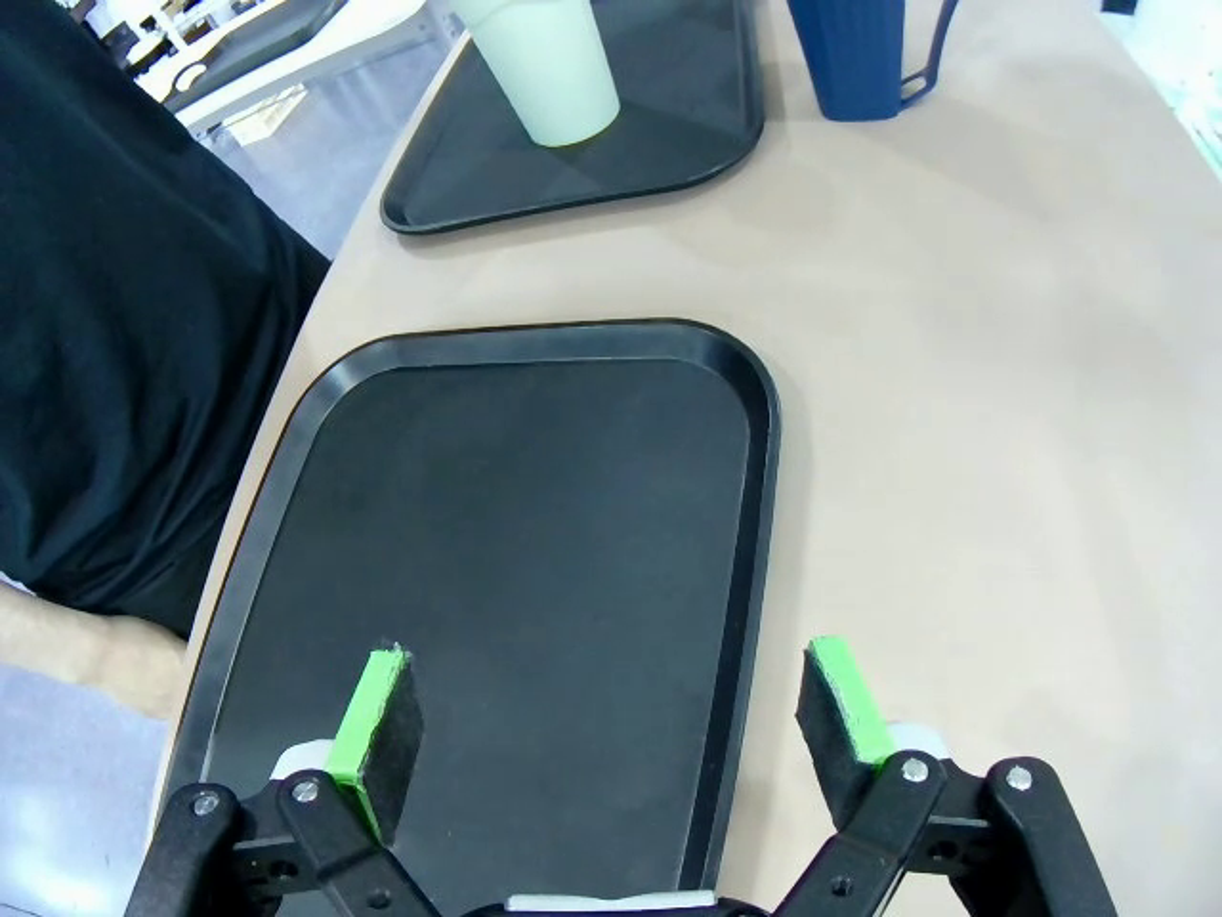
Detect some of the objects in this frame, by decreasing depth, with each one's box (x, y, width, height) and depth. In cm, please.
1. black tray: [162, 0, 186, 113]; 87.4 cm
2. black tray: [382, 0, 382, 233]; 43.8 cm
3. light green cup: [451, 0, 170, 147]; 36.8 cm
4. blue mug: [789, 0, 170, 122]; 32.2 cm
5. black tray: [168, 321, 611, 592]; 29.2 cm

